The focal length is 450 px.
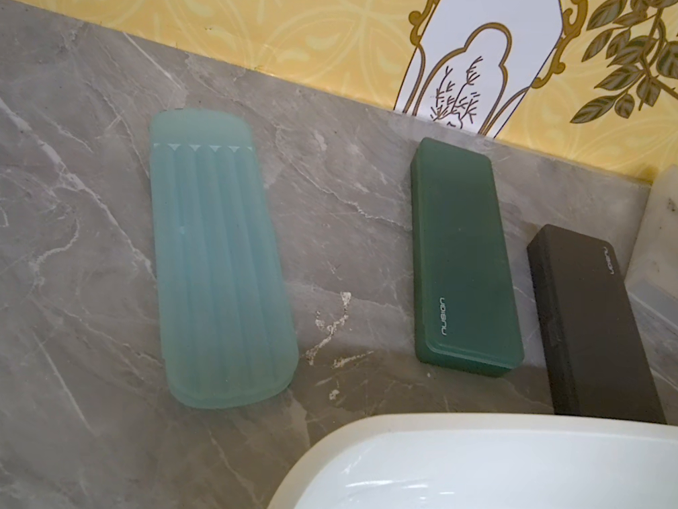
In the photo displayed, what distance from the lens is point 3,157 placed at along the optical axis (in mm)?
306

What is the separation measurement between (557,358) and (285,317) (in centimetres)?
19.4

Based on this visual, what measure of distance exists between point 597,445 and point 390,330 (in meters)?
0.14

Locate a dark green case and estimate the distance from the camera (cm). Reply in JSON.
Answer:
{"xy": [464, 261], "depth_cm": 33.3}

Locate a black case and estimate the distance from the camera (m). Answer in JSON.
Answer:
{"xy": [592, 331], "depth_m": 0.327}

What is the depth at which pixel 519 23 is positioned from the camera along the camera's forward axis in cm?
43.0

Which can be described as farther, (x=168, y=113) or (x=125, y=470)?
(x=168, y=113)

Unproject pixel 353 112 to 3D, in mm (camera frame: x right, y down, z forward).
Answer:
(14, -124, 441)

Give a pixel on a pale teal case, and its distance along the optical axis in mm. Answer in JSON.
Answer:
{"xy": [224, 267], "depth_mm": 299}

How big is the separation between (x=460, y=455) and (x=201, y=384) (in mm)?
145

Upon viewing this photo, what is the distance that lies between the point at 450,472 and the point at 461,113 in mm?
377

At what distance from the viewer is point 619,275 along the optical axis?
370mm

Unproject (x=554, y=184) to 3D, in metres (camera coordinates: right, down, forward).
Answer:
(0.219, -0.065, 0.463)

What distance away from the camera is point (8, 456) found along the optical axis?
0.683ft

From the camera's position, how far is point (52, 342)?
0.803 feet

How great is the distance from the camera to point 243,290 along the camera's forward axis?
295 mm

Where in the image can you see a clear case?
(676, 252)

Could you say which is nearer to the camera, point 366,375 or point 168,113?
point 366,375

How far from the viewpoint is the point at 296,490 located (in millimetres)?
157

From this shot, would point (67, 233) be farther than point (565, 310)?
No

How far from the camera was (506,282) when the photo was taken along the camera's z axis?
0.33 metres
